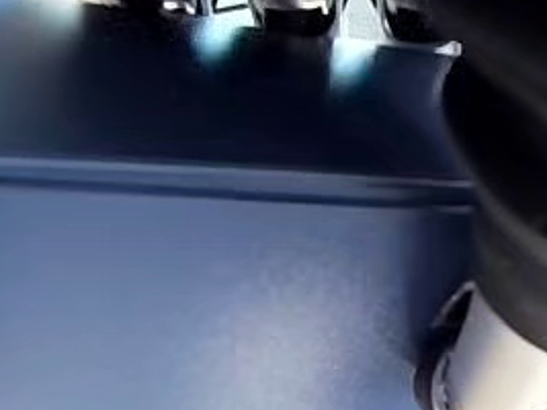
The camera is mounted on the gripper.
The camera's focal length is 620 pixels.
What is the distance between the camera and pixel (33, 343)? 93 millimetres
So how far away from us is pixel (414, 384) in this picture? 100 millimetres
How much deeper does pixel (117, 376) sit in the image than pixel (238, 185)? 20 millimetres
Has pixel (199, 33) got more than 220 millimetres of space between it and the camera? no
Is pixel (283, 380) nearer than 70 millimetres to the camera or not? no
